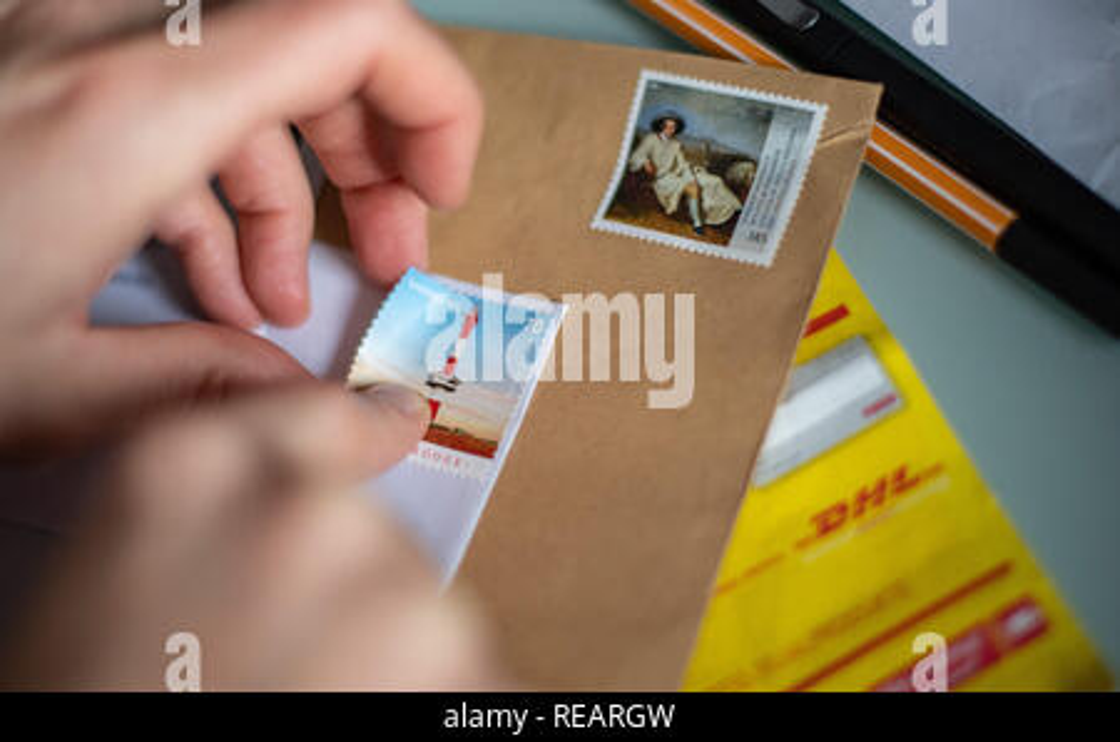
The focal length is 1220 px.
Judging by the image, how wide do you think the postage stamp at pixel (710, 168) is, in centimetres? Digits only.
3.9
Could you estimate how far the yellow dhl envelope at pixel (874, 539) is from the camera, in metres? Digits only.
0.228
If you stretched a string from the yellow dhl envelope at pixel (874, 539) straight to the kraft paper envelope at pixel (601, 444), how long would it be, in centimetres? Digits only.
5.4
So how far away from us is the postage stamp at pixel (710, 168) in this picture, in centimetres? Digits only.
26.2
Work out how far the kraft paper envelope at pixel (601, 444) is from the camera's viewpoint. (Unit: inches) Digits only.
9.1
